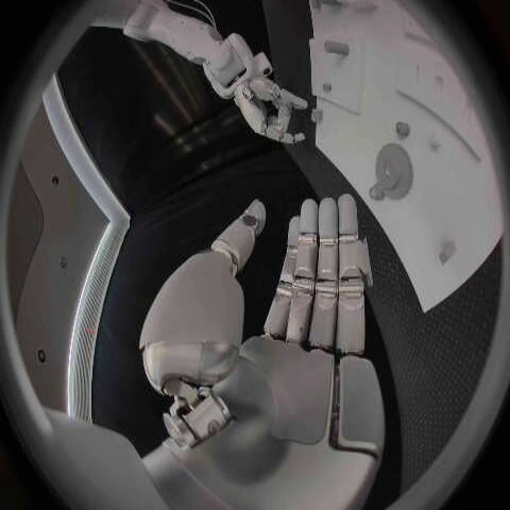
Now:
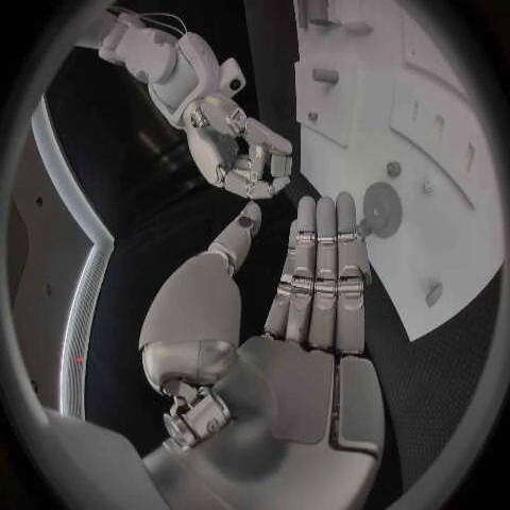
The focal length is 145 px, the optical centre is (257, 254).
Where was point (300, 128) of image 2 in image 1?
[315, 100]
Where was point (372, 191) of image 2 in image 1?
[383, 153]
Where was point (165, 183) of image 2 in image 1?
[181, 163]
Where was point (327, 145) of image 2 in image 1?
[341, 114]
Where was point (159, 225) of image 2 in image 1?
[175, 205]
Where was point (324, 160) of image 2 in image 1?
[338, 130]
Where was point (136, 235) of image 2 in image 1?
[152, 214]
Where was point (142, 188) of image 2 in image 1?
[158, 169]
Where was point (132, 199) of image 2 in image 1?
[148, 179]
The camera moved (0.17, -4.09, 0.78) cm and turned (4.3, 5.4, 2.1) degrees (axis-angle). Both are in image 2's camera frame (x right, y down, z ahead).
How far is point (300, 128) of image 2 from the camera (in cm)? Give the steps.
In image 1: (315, 100)
Lens distortion: too large to triangulate
Depth by eye ≈ 29.6 cm
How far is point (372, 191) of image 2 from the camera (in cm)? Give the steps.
In image 1: (383, 153)
Lens distortion: too large to triangulate
Depth by eye ≈ 15.1 cm
